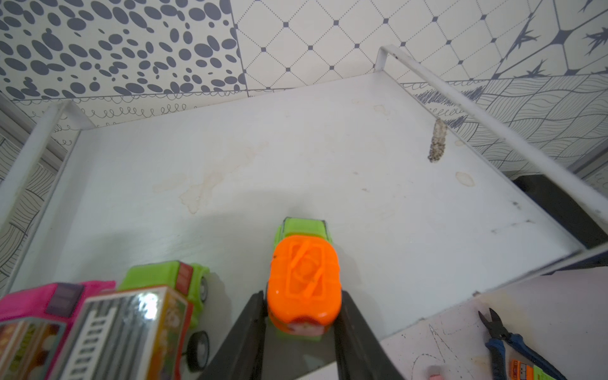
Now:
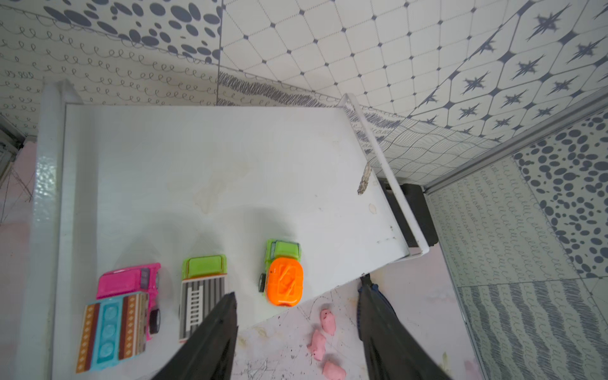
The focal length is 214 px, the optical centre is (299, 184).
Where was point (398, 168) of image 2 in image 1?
[501, 158]
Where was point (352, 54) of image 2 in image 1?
[386, 20]
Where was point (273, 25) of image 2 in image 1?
[286, 24]
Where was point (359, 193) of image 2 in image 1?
[432, 160]
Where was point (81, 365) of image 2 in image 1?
out of view
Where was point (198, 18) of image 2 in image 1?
[217, 48]
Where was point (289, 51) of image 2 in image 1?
[310, 47]
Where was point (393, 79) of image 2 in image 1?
[453, 31]
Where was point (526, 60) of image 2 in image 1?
out of view
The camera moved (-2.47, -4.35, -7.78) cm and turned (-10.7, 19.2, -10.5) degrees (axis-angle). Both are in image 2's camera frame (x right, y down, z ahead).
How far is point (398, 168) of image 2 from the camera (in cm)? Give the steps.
In image 1: (501, 158)
Lens distortion: small
With the camera's turn undone = (501, 158) rotated by (10.7, -19.2, 10.5) degrees = (402, 151)
Parallax in y = 151 - 168 = -17 px
Pixels from centre = 151 - 184 = -33 px
Depth = (focal length · move down - pixels from centre · move ahead) / parallax = (214 · (-4.35) - (-33) · (-7.78)) / (-17) = (-930.9 - 256.74) / (-17) = -1187.64 / (-17) = 69.9 cm
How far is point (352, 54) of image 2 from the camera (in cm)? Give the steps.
In image 1: (386, 20)
Lens distortion: small, but non-square pixels can throw off triangulation
Depth by eye ≈ 35.5 cm
